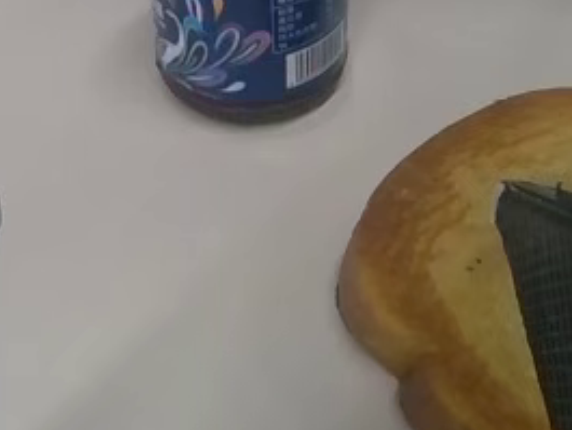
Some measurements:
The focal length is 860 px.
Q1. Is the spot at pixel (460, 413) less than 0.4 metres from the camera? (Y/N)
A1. Y

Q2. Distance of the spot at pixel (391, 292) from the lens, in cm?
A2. The spot at pixel (391, 292) sits about 18.8 centimetres away.

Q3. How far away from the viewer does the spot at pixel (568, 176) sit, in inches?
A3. 8.3 inches from the camera.

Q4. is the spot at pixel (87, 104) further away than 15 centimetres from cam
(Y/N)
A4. Y

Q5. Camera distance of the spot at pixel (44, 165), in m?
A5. About 0.238 metres from the camera.

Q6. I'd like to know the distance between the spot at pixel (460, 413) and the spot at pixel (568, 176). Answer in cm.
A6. They're about 7.0 centimetres apart.

